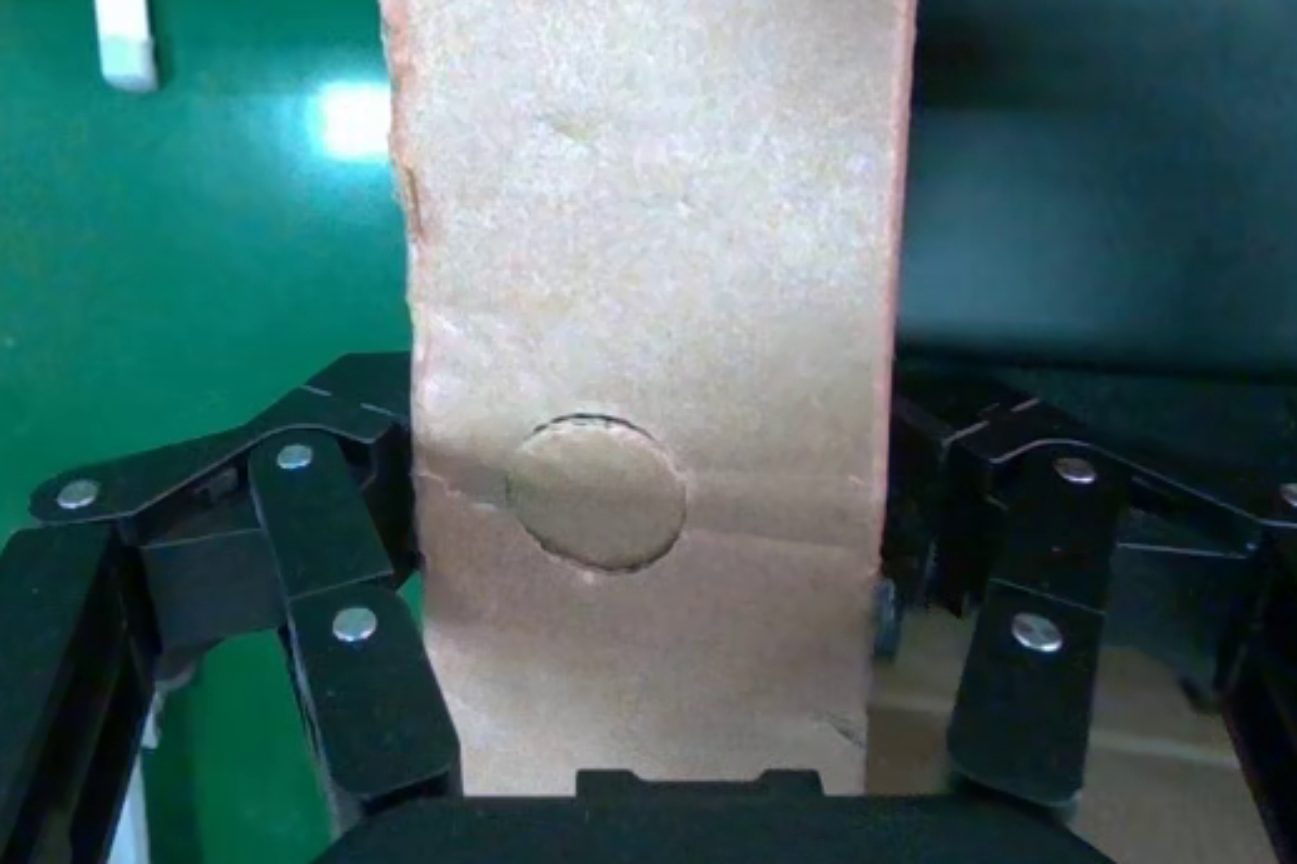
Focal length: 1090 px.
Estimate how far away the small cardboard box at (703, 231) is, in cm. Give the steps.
Real span ≈ 5.3 cm
Edge pixels: (409, 231), (900, 231)
Span in pixels = 900 - 409 = 491 px
Depth = focal length · real span / span in pixels = 1090 · 5.3 / 491 = 11.8 cm
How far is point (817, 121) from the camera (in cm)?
11.1
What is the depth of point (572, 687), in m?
0.13
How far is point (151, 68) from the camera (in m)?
1.50
